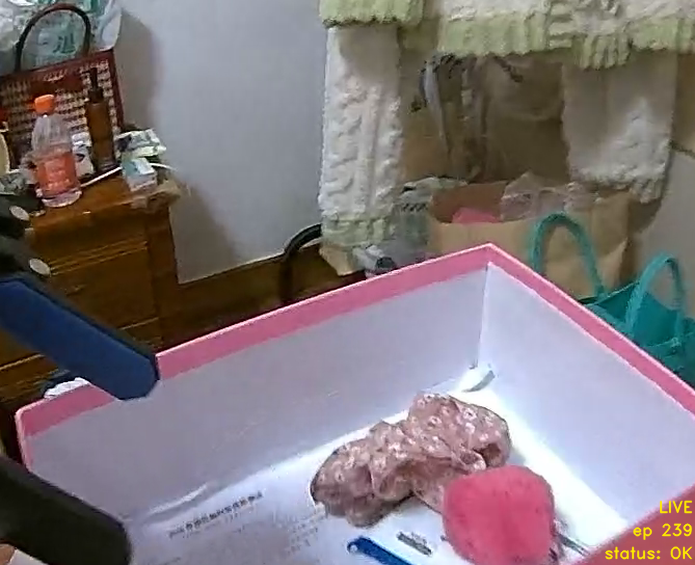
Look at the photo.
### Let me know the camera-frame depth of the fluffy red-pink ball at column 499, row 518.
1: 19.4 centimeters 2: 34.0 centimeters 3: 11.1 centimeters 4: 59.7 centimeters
2: 34.0 centimeters

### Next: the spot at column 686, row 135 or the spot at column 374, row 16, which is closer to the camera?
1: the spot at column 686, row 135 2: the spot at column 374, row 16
2: the spot at column 374, row 16

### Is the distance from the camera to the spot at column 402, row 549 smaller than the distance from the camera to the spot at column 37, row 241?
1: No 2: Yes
2: Yes

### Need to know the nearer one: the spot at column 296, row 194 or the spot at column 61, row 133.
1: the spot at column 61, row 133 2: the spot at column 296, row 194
1: the spot at column 61, row 133

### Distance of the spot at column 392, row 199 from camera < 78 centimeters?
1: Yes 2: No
2: No

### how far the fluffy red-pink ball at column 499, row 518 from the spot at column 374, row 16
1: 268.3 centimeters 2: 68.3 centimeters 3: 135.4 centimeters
2: 68.3 centimeters

